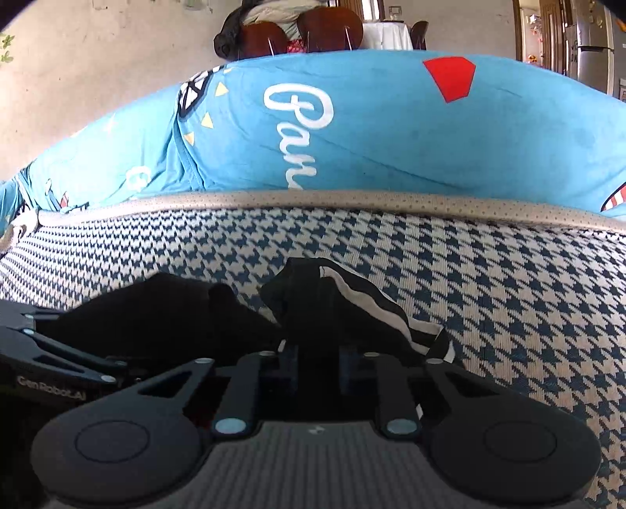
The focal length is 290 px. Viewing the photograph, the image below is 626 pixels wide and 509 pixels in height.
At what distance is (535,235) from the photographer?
0.239 m

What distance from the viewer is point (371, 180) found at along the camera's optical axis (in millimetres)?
316

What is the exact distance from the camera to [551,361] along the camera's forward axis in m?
0.147

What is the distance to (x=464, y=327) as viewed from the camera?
18.4 cm

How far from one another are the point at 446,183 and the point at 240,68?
0.975 feet

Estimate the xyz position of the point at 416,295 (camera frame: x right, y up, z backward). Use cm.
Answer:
(7.6, -1.7, -21.1)

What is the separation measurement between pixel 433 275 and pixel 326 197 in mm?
156

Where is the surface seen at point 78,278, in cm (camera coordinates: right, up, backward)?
(-32.7, -0.9, -30.4)

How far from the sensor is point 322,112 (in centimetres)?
29.6

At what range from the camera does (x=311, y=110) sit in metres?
0.297

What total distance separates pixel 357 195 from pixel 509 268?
0.179 m

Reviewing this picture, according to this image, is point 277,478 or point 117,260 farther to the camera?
point 117,260

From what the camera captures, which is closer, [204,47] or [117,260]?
[117,260]

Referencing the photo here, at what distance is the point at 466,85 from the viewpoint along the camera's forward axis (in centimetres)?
23.8

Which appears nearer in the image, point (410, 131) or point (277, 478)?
point (277, 478)

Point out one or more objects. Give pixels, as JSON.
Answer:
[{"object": "black garment", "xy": [333, 309]}, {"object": "steel refrigerator", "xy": [590, 51]}]

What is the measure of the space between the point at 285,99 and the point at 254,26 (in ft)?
4.832

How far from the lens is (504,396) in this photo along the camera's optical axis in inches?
2.37
